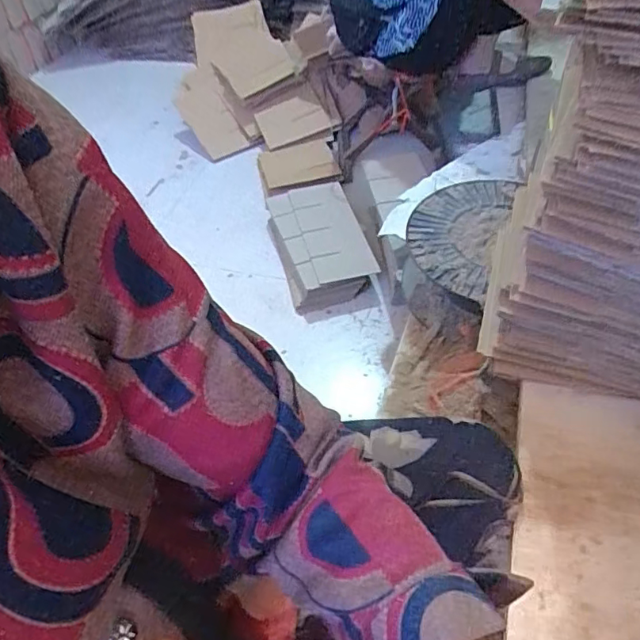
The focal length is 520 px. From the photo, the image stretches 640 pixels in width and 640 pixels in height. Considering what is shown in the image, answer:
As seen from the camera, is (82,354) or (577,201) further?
(577,201)

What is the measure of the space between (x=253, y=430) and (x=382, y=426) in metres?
0.239

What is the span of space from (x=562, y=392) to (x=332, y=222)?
71.0 cm

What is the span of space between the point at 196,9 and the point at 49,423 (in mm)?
1751

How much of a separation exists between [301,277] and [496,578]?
85.9 centimetres

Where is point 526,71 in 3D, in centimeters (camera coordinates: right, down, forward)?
(47.1, -56.7, 119.3)

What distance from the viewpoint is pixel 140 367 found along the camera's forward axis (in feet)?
0.726

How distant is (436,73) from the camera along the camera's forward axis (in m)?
1.130

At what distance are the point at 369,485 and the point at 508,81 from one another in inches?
43.34

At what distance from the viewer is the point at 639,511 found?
0.472m

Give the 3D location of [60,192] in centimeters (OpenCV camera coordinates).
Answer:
(-9.3, -4.5, 18.7)

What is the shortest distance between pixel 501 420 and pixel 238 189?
3.250 ft

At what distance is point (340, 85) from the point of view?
124.0 centimetres

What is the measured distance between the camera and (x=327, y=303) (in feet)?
3.523

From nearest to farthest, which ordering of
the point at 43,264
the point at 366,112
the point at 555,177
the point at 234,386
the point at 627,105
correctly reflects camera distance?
1. the point at 43,264
2. the point at 234,386
3. the point at 627,105
4. the point at 555,177
5. the point at 366,112

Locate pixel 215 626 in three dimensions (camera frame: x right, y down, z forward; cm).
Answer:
(-7.7, 22.7, 38.7)

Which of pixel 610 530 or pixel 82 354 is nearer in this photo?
pixel 82 354

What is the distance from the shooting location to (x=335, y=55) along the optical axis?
1160 millimetres

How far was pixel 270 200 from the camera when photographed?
127.5 cm

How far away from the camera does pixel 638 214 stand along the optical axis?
1.285 feet

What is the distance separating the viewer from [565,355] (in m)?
0.532

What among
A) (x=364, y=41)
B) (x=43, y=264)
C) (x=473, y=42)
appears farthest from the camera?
(x=364, y=41)

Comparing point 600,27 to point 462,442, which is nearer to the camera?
point 600,27
